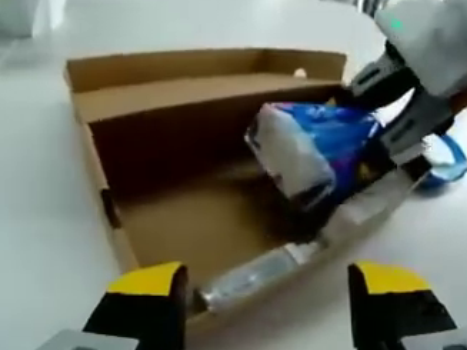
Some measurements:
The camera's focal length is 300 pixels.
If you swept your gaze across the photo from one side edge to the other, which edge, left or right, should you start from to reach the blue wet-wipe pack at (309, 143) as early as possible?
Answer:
right
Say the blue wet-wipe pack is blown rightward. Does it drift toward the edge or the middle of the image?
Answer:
the edge
